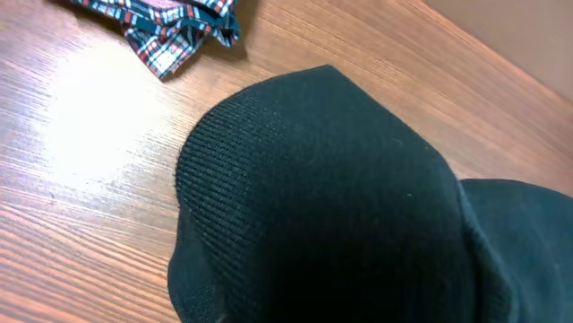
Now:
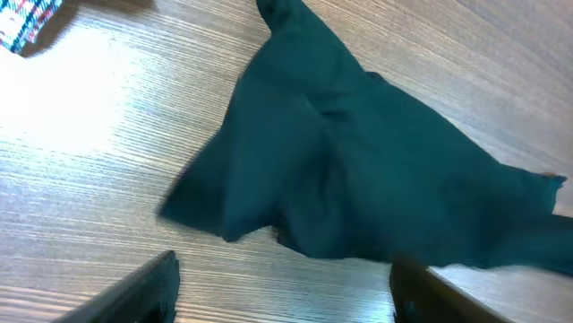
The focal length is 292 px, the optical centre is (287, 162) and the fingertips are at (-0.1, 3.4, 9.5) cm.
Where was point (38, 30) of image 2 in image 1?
[178, 65]
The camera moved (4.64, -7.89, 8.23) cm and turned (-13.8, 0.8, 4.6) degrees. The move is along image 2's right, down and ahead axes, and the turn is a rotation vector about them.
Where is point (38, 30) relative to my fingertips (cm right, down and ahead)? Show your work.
Same point in image 1: (178, 65)
Lens distortion: small
With the camera's turn undone = (178, 65) rotated by (13.8, -0.8, -4.6) degrees = (149, -12)
Disparity in x = 149 - 38 = 111 px
Pixels from centre = 149 - 287 = -138 px
Depth = (focal length · move right - pixels from centre · move ahead) / disparity = (292 · 4.64 - (-138) · 8.23) / 111 = (1354.88 - (-1135.74)) / 111 = 2490.62 / 111 = 22.4 cm
Right of the camera ≈ -19.4 cm
Down from the camera ≈ -10.3 cm
From the fingertips = (right, down, depth) - fingertips = (-19.4, -10.3, 22.4) - (-0.1, 3.4, 9.5) = (-19.3, -13.7, 12.9) cm
Would the fingertips close on that exact spot? no
